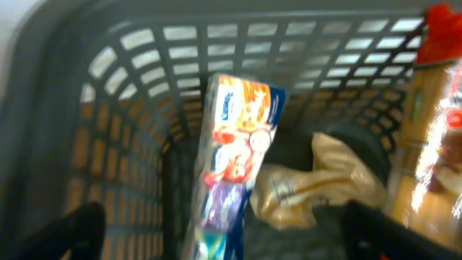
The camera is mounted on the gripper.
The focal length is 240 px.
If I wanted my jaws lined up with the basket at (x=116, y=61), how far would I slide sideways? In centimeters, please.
Left 9.6cm
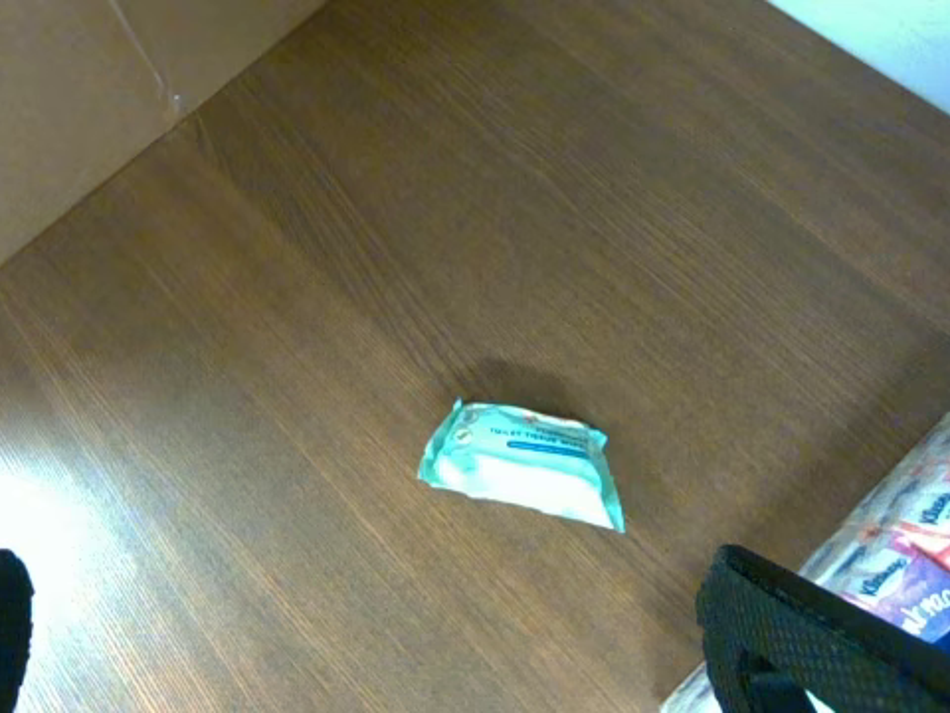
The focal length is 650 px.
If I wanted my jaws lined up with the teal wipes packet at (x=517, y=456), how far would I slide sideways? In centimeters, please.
Right 7.7cm
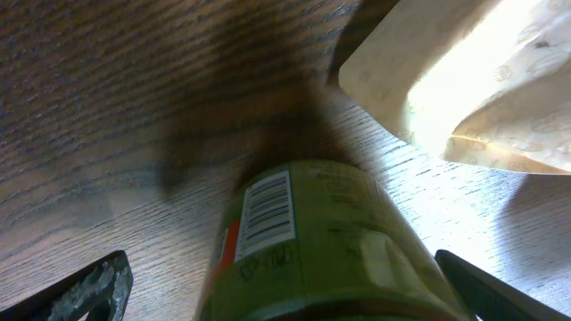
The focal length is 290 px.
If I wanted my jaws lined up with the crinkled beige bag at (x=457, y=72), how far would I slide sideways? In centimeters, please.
Right 4.2cm
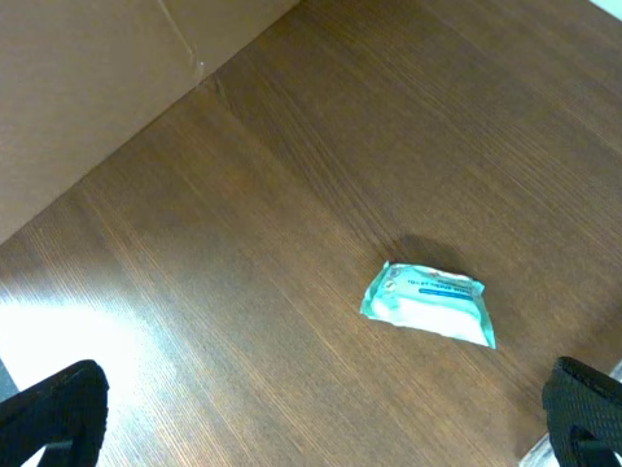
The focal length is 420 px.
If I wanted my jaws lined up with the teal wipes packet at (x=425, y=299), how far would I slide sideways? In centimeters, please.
Right 7.8cm
